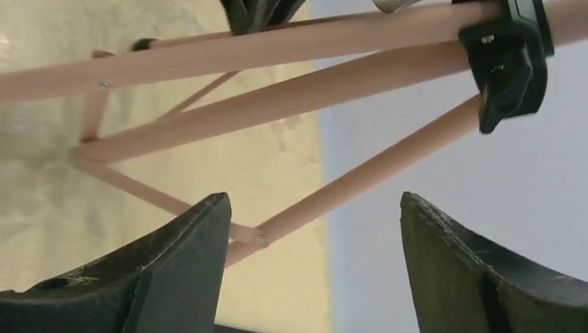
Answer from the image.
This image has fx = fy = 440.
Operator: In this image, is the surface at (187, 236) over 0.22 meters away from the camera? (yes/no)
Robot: No.
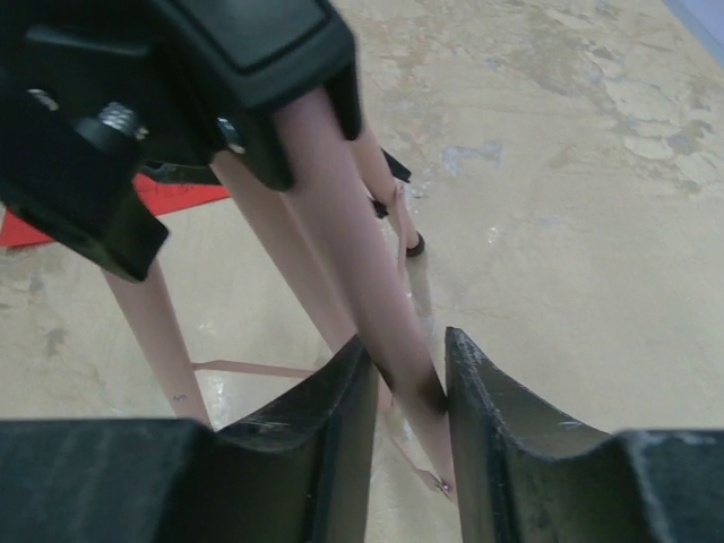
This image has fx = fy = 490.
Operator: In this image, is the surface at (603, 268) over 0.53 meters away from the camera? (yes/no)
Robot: No.
